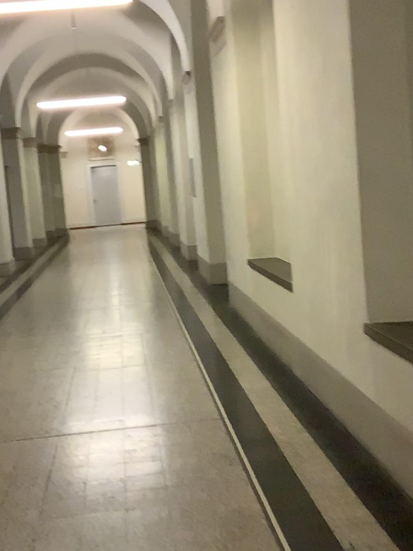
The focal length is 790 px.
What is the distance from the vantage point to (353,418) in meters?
4.44

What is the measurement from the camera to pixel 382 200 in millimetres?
3892

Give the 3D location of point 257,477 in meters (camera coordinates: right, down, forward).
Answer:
(0.25, 0.99, 3.92)

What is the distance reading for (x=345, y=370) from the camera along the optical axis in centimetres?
445

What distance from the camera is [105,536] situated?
3.37 m

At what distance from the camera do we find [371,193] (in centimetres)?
390

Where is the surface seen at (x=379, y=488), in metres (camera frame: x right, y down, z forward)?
(0.79, 0.98, 3.72)

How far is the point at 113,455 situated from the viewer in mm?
4332

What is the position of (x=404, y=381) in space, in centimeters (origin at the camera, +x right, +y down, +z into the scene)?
(87, 47, 355)

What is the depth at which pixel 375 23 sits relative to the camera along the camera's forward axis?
12.3 ft

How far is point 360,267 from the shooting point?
3.99 m

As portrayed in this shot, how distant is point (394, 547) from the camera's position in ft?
10.2
